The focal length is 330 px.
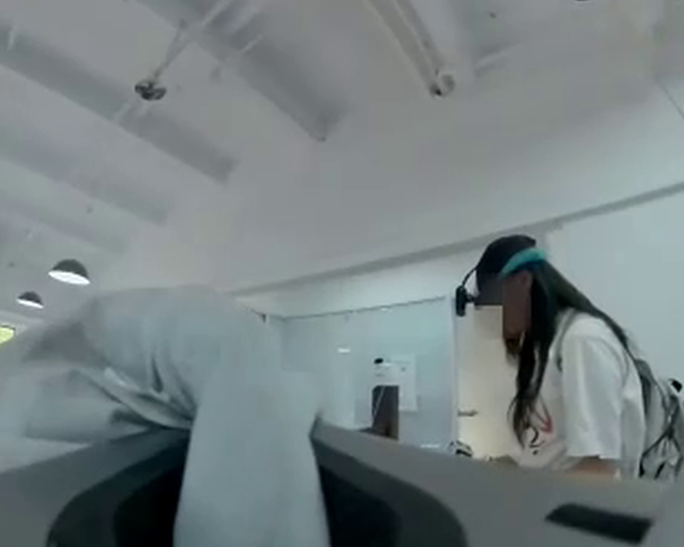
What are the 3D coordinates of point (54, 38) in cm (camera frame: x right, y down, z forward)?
(-244.9, -216.9, 185.4)

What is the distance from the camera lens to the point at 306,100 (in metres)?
2.992

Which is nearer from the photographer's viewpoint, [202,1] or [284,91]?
[202,1]

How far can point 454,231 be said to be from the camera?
2445 mm

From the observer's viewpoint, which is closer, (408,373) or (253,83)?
(253,83)

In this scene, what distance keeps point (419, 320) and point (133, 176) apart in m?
4.359

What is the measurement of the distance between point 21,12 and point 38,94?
1.028m

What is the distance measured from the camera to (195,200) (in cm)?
439.6

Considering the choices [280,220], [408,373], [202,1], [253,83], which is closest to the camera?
[202,1]

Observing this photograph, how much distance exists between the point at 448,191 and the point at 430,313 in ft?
7.498

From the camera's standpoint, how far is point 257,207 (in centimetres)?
366.5

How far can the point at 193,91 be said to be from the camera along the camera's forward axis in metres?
2.816

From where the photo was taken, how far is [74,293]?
19.385 ft

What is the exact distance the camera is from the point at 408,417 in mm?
4331

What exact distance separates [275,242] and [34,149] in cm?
350.7

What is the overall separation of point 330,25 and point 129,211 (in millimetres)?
3819

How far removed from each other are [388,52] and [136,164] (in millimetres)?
3344

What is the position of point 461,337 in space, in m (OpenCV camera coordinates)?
(1.506, 0.797, 4.308)

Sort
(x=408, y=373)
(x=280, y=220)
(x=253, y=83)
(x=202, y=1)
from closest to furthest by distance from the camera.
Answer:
(x=202, y=1)
(x=253, y=83)
(x=280, y=220)
(x=408, y=373)

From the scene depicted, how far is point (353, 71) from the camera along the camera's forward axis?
2.734 meters

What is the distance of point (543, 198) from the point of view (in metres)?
2.158

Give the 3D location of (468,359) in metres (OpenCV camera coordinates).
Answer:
(1.571, 1.052, 4.211)

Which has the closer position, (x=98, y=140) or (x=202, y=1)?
(x=202, y=1)
